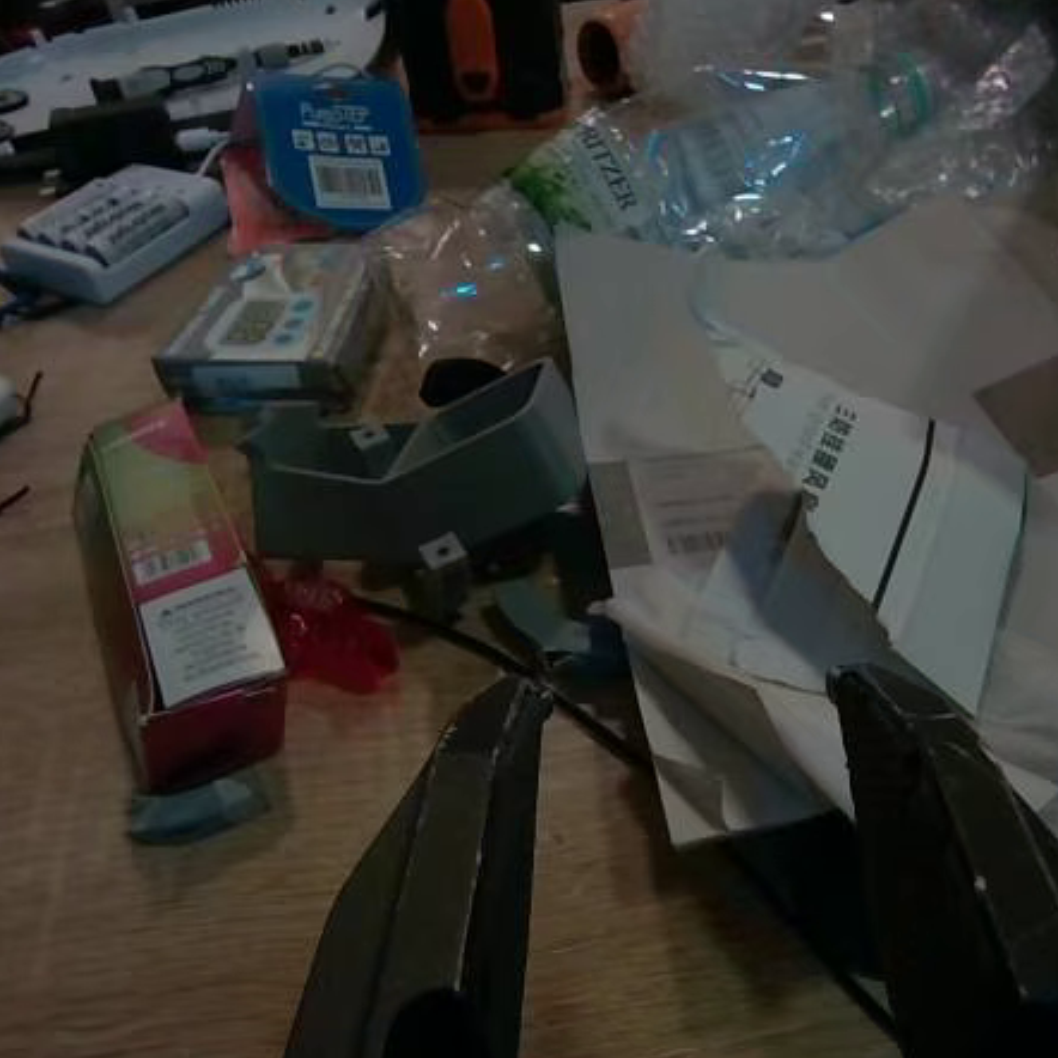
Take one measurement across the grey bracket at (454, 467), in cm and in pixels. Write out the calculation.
Real span ≈ 9.3 cm
Edge pixels: (252, 505), (579, 445)
Span in the image = sqrt((579 - 252)^2 + (505 - 445)^2) = 332 px
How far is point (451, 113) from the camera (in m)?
0.494
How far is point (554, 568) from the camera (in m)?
0.280
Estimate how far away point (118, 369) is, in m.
0.374
